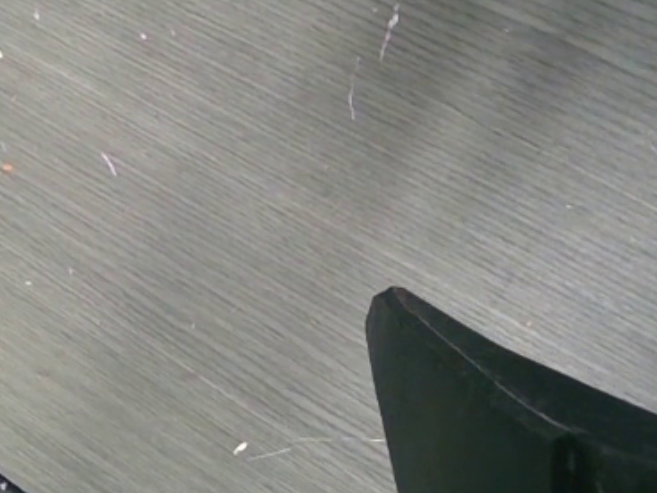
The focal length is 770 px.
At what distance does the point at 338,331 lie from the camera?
284 millimetres

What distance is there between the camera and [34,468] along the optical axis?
34.9 centimetres

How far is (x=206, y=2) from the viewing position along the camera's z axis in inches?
10.00

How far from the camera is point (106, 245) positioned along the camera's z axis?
0.297m

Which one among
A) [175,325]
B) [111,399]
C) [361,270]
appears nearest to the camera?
[361,270]

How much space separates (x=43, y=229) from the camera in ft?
0.992

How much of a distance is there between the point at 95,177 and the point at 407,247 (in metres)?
0.120

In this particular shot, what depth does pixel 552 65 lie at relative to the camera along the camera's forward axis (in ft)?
0.776

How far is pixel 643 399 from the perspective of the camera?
265 mm

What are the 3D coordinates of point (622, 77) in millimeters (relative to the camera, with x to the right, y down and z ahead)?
(81, -48, 233)

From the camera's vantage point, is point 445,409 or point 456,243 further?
point 456,243

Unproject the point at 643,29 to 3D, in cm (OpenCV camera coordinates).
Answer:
(8.5, -6.0, 22.8)

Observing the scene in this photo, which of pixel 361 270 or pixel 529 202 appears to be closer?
pixel 529 202

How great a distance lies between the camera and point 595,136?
0.240m

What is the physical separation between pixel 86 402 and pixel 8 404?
45mm

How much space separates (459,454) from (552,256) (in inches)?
6.24

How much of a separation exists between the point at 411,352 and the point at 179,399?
0.669 ft

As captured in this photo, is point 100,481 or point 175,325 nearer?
point 175,325

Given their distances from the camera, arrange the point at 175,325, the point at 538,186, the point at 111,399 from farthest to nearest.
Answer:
the point at 111,399 > the point at 175,325 > the point at 538,186

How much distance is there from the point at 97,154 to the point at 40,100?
0.102ft

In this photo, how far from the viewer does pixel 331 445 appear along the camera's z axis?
301mm

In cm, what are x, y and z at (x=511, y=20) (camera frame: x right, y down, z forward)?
(5.2, -6.6, 23.5)

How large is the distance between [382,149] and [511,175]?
4.0 cm
